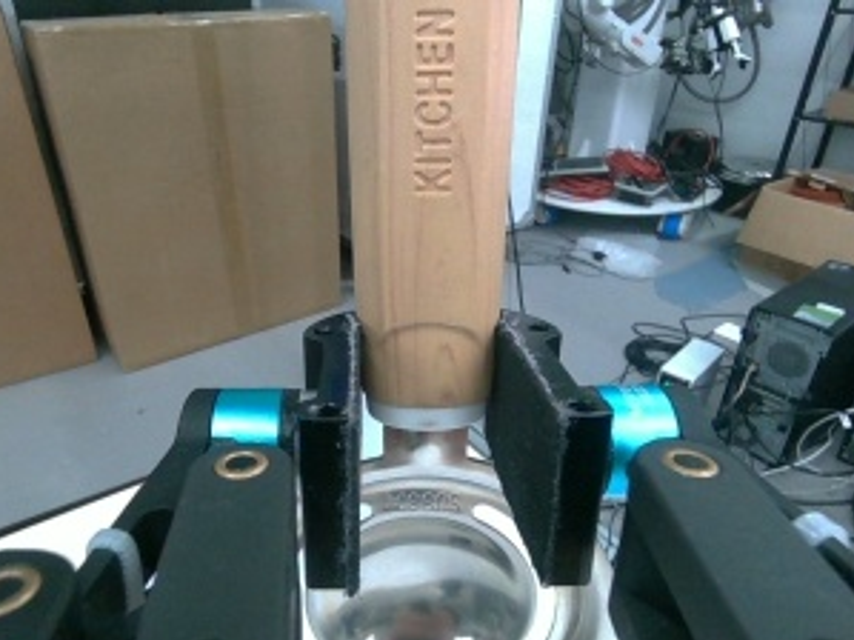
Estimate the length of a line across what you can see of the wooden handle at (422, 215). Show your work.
Actual span ≈ 2.4 cm
Edge pixels: (352, 215), (504, 215)
Apparent span = 504 - 352 = 152 px
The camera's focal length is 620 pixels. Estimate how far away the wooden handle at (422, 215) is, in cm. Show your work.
Distance from the camera = focal length × actual span / apparent span = 620 × 2.4 / 152 = 9.8 cm
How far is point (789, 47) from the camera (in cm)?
257.1
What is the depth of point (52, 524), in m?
0.490
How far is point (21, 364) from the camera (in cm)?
168.6
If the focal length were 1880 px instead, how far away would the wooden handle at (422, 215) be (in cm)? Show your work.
Distance from the camera = focal length × actual span / apparent span = 1880 × 2.4 / 152 = 29.7 cm
